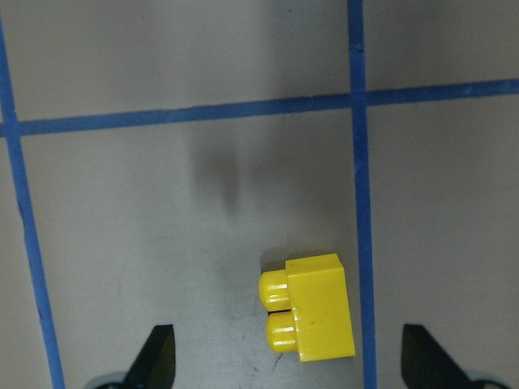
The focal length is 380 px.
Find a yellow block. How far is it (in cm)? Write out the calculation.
Location: (314, 330)
Edge pixels: (298, 259), (312, 360)
Apparent size = √((312 − 298)² + (360 − 259)²) = 102 px
Real size ≈ 6.7 cm
Distance from the camera = focal length × real size ÷ apparent size = 380 × 6.7 ÷ 102 = 25.0 cm
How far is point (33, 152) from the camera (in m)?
0.259
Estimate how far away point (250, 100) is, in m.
0.251
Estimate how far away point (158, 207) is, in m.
0.265
